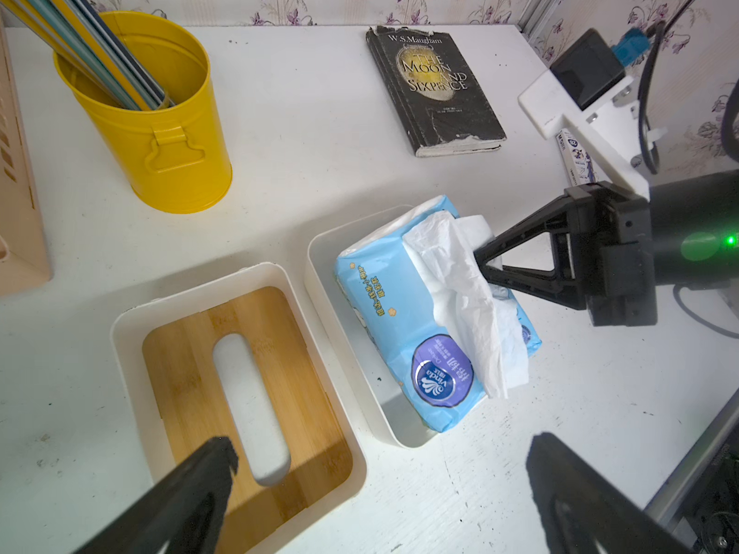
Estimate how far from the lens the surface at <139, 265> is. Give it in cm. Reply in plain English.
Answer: 28.5 centimeters or so.
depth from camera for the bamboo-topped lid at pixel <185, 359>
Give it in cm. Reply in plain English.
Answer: That's 25.9 centimeters.
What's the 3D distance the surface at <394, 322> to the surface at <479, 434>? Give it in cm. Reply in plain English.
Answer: Best guess: 17.7 centimeters.
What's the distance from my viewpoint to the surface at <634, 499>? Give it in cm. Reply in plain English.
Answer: The depth is 31.6 centimeters.
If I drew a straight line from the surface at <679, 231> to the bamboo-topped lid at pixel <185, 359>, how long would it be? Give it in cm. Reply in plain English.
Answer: Roughly 34.0 centimeters.
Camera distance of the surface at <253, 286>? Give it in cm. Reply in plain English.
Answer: The surface at <253, 286> sits about 28.4 centimeters away.
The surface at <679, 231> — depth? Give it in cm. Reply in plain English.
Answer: It's 15.6 centimeters away.
